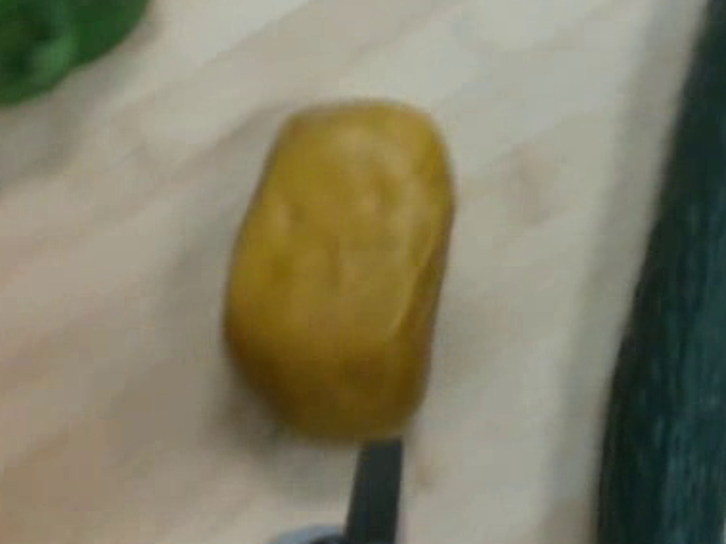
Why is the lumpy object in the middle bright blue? It's yellow-brown, not blue.
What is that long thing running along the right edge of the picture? It is a long, dark green vegetable that looks like a cucumber.
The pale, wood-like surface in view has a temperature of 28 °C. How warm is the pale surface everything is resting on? 28 °C
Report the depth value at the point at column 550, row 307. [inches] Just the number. 13.4
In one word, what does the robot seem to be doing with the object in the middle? Grasping
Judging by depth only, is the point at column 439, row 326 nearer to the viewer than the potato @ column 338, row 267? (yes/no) no
